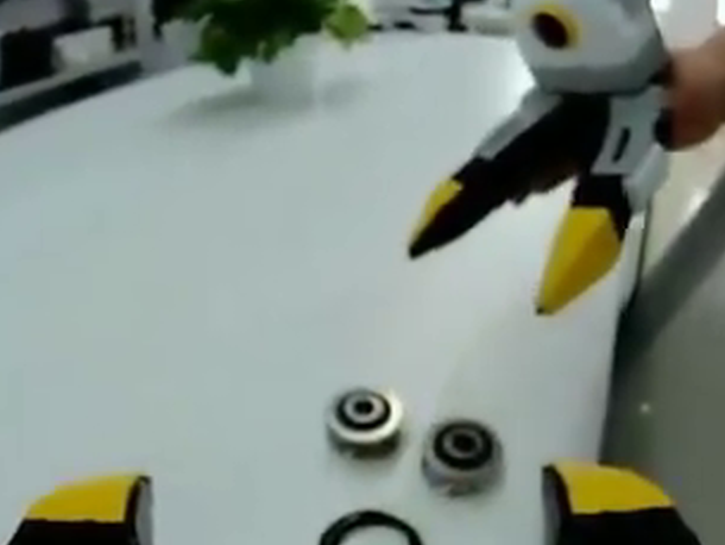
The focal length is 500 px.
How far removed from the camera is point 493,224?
0.48 meters

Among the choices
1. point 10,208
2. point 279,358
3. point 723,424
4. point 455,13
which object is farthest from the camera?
point 455,13

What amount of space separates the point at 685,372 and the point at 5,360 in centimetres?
48.9

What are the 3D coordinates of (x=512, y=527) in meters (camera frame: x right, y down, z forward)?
(0.075, 0.126, 0.220)

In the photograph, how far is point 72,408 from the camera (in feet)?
0.92

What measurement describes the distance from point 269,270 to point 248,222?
0.308ft

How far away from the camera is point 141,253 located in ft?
1.47

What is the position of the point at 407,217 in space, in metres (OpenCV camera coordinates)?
(0.044, -0.053, 0.492)

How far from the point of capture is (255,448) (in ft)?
0.87

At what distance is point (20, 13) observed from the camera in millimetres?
1933

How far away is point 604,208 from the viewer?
0.654 feet

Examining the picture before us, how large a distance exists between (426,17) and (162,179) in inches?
78.73

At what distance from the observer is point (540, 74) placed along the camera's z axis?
25.1 centimetres

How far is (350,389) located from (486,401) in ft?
0.27

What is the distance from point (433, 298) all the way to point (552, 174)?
5.51 inches

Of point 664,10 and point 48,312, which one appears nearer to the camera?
point 48,312

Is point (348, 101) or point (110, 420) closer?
point (110, 420)

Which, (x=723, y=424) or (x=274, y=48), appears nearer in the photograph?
(x=723, y=424)

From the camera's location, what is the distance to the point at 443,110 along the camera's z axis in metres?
0.82

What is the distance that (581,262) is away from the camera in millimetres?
194

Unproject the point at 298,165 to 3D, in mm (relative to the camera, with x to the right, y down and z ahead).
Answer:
(-80, -134, 620)

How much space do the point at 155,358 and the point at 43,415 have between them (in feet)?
0.29

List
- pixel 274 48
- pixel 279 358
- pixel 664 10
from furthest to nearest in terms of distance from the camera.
pixel 664 10
pixel 274 48
pixel 279 358
